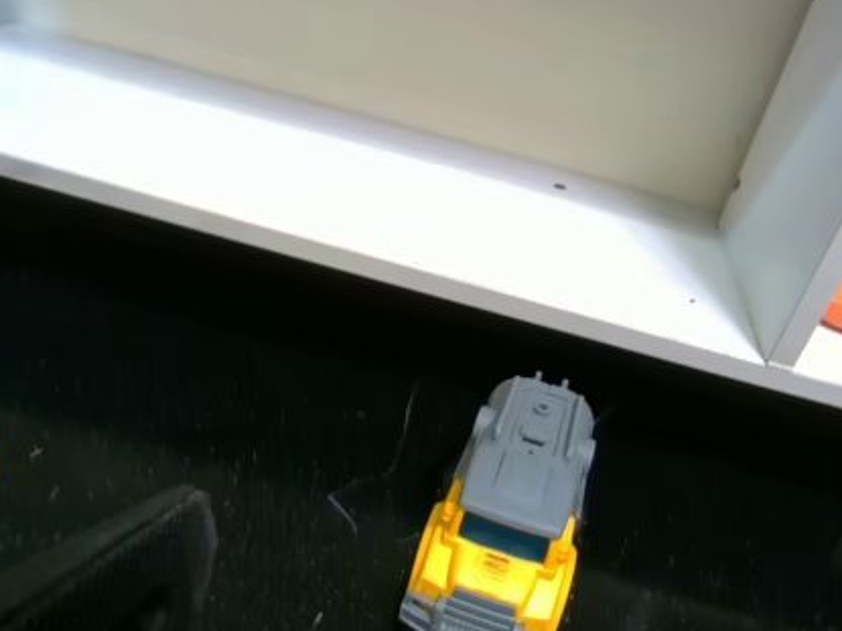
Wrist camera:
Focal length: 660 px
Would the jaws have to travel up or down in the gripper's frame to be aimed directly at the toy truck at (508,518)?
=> down
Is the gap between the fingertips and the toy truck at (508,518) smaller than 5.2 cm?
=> no
